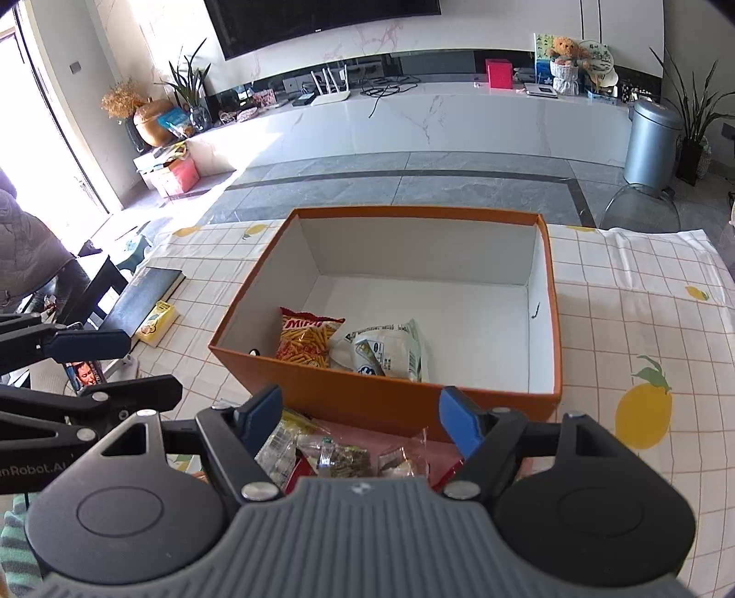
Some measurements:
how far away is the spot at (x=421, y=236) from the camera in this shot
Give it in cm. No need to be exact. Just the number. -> 38
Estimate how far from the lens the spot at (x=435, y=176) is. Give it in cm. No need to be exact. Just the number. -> 137
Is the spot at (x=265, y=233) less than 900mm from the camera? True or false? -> True.
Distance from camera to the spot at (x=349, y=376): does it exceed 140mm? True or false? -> True.
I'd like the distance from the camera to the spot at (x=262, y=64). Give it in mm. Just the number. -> 1519
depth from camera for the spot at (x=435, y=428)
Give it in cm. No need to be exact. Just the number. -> 28
